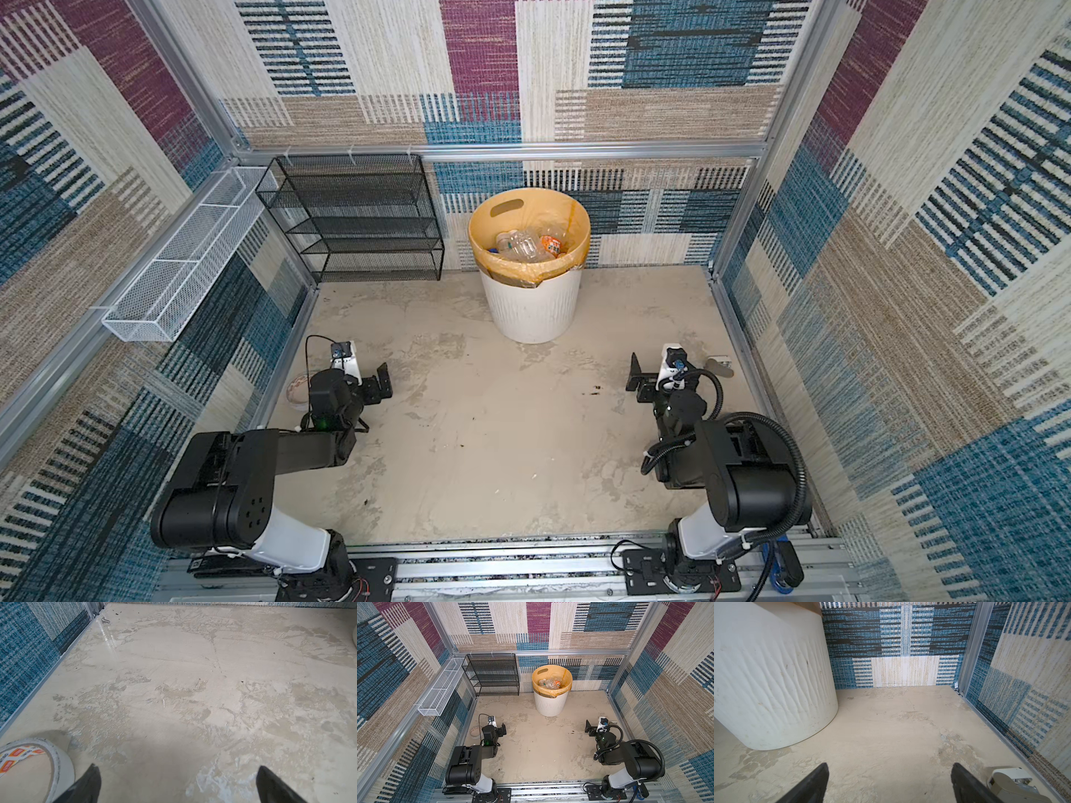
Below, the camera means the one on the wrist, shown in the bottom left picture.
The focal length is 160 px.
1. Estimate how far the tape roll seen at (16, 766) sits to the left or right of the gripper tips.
164 mm to the left
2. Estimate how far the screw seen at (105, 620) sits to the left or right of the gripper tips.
150 mm to the left
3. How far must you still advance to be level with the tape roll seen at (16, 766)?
50 mm
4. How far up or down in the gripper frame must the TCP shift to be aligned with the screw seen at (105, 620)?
45 mm up
